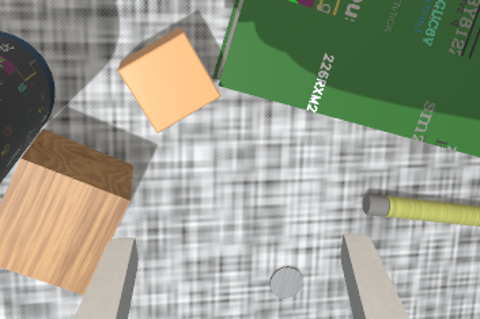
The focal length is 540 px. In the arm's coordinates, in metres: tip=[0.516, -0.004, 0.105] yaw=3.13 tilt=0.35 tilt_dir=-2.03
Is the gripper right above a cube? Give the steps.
Cube: at (167, 80)
Where the gripper would land: (181, 82)
Error right in the image ≈ -0.006 m
Error up in the image ≈ 0.001 m
Image right, in the arm's axes = (cos(yaw), sin(yaw)) = (cos(3.13), sin(3.13)) = (-1.000, 0.012)
Image up, in the arm's axes = (-sin(yaw), cos(yaw)) = (-0.012, -1.000)
Move = error right × image right + error up × image up = -0.006 × (-1.000, 0.012) + 0.001 × (-0.012, -1.000) = (0.006, -0.001) m
Target = tip + move = (0.516, -0.004) + (0.006, -0.001) = (0.522, -0.005) m
Distance to move = √(0.006² + (-0.001)²) = 0.006 m
Lined up (within 0.02 m)? 0.006 < 0.02, so yes
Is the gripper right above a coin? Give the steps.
Coin: at (286, 283)
Where the gripper would land: (181, 82)
Error right in the image ≈ 0.060 m
Error up in the image ≈ -0.129 m
Image right, in the arm's axes = (cos(yaw), sin(yaw)) = (cos(3.13), sin(3.13)) = (-1.000, 0.012)
Image up, in the arm's axes = (-sin(yaw), cos(yaw)) = (-0.012, -1.000)
Move = error right × image right + error up × image up = 0.060 × (-1.000, 0.012) + (-0.129) × (-0.012, -1.000) = (-0.058, 0.130) m
Target = tip + move = (0.516, -0.004) + (-0.058, 0.130) = (0.458, 0.126) m
Distance to move = √((-0.058)² + 0.130²) = 0.142 m
Lined up (within 0.02 m)? 0.142 ≥ 0.02, so no
